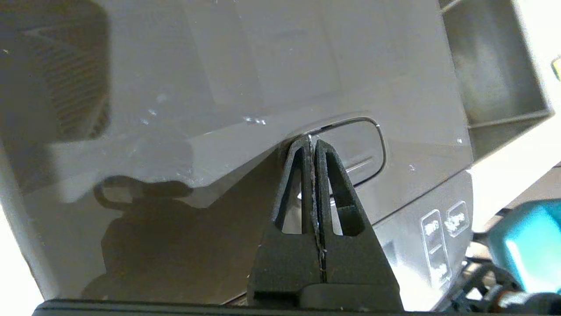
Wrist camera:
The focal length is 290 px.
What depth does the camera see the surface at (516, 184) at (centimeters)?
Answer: It's about 54.8 cm away.
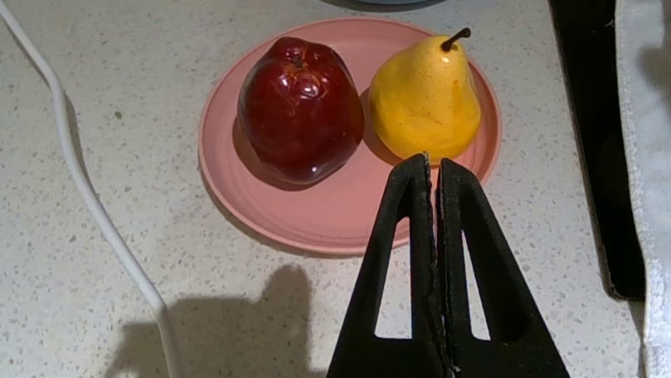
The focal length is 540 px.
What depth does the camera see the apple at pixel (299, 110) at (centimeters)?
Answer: It's about 30.5 cm away.
